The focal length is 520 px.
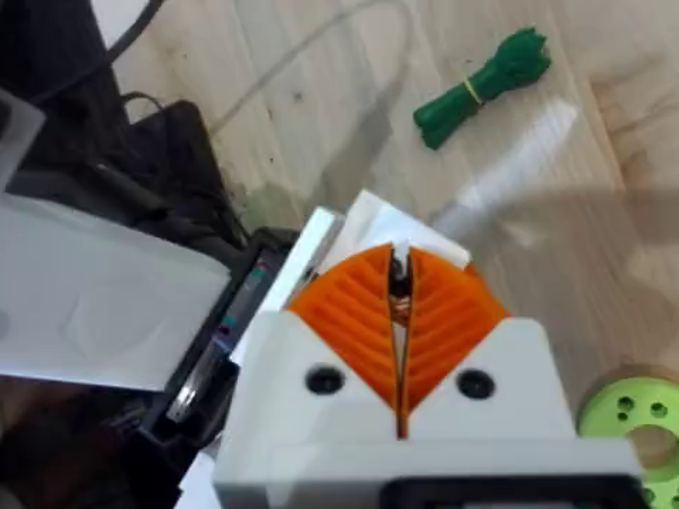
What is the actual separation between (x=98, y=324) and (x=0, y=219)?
47 mm

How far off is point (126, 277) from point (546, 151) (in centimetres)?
27.1

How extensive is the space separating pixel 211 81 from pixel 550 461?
41.3 centimetres

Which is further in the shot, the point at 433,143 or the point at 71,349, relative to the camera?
the point at 433,143

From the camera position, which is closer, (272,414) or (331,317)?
(272,414)

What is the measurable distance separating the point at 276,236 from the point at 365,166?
7.57 inches

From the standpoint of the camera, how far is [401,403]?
11.4 centimetres

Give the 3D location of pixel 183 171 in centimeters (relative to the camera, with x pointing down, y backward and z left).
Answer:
(-6.8, -43.5, 12.7)

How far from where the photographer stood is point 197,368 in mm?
218

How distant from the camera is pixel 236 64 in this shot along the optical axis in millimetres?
424

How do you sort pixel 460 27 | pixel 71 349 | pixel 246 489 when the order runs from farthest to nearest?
1. pixel 460 27
2. pixel 71 349
3. pixel 246 489

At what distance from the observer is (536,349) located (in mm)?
120

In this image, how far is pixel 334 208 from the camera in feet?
1.310

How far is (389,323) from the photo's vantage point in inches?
5.27

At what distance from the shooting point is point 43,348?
0.587 feet

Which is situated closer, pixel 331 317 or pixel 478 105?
pixel 331 317

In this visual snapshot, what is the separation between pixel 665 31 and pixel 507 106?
10.4cm

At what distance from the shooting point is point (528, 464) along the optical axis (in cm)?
9.1

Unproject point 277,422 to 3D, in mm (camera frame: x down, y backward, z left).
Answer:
(34, -107, 12)

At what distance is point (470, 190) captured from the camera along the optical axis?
0.358 m

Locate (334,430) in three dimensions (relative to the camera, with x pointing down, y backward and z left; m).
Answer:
(0.035, -0.103, 0.001)

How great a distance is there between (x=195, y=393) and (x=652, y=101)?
31.2 cm

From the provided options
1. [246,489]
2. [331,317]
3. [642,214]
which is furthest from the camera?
[642,214]
